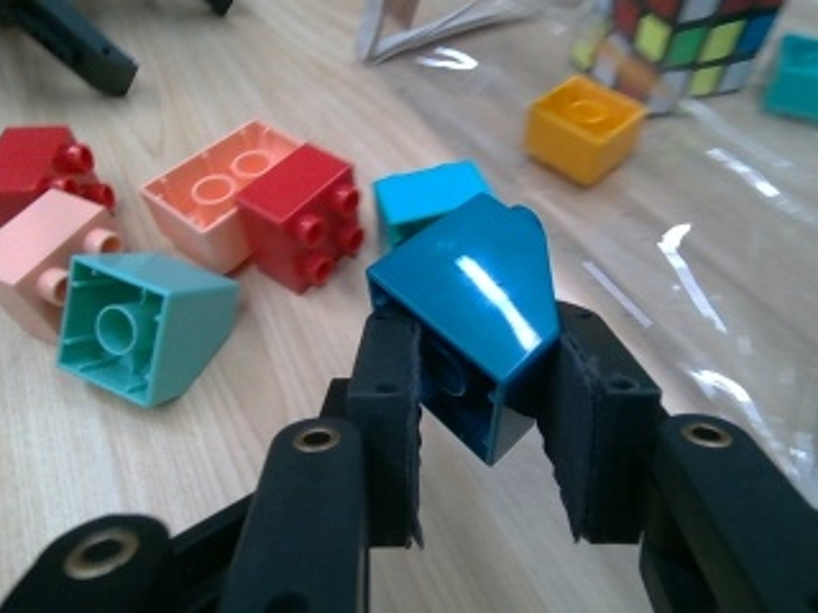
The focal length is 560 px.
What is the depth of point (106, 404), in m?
0.152
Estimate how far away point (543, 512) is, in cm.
13.6
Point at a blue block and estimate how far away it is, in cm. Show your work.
Position in the image: (466, 277)
Endpoints: (436, 222), (531, 412)
Size in pixels = sqrt((531 - 436)^2 + (412 - 222)^2) = 212 px
True size: about 3.8 cm
Depth = focal length * true size / size in pixels = 560 * 3.8 / 212 = 10.0 cm
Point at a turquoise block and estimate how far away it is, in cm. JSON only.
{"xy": [149, 307], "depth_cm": 14.7}
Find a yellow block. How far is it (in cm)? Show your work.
Position in the image: (584, 126)
Endpoints: (532, 104), (628, 152)
Size in pixels = sqrt((628 - 532)^2 + (152 - 104)^2) = 107 px
True size: about 4.0 cm
Depth = focal length * true size / size in pixels = 560 * 4.0 / 107 = 20.9 cm
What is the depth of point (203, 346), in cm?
15.5
